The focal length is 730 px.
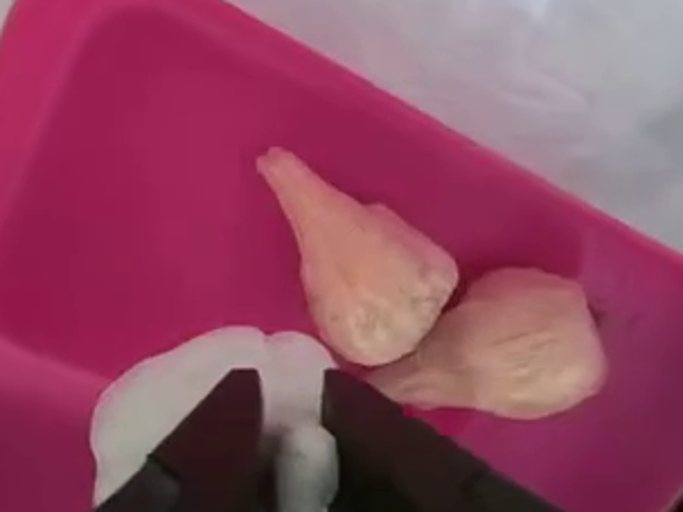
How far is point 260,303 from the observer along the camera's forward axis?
0.22m

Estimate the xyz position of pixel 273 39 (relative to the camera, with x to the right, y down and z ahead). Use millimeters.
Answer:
(-18, -54, 186)

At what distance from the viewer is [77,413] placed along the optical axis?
20.9 cm

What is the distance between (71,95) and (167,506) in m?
0.14

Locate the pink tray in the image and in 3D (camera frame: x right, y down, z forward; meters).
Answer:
(66, 265), at (-0.077, 0.002, 0.197)

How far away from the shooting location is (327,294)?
0.18m

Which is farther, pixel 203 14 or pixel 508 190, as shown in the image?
pixel 508 190

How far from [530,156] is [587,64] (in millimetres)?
28

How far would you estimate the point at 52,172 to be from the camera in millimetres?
186

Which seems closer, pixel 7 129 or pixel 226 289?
pixel 7 129

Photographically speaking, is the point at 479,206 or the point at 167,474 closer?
the point at 167,474

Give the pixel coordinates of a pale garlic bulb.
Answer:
[176,395]

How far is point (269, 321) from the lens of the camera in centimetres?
21.9

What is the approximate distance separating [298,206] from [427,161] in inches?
1.65

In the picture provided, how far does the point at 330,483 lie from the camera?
0.09m

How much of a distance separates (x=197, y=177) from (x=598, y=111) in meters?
0.11

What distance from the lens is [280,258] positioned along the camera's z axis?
8.32 inches

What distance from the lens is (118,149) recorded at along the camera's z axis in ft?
0.62

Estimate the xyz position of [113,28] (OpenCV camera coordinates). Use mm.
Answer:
(-56, -56, 176)
